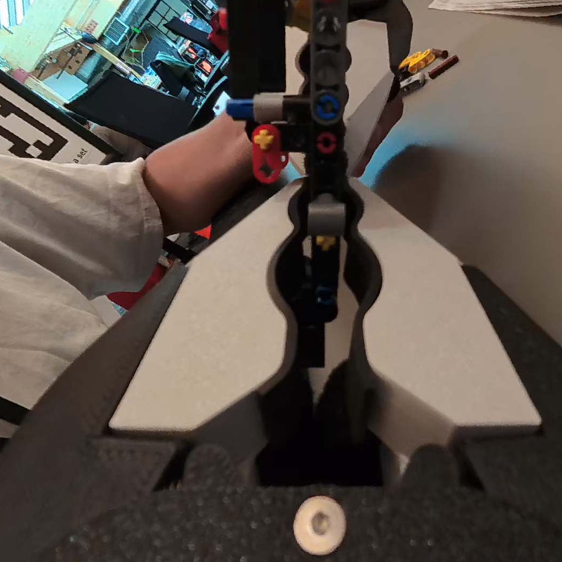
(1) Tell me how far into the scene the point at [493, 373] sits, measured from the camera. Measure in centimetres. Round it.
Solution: 7 centimetres
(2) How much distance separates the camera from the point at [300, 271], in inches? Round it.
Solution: 4 inches
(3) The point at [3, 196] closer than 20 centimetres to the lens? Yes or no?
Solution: no
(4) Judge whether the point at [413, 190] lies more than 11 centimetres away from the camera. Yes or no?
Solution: yes
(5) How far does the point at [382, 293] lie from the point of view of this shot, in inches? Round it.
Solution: 3 inches
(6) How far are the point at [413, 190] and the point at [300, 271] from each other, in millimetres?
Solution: 169 millimetres
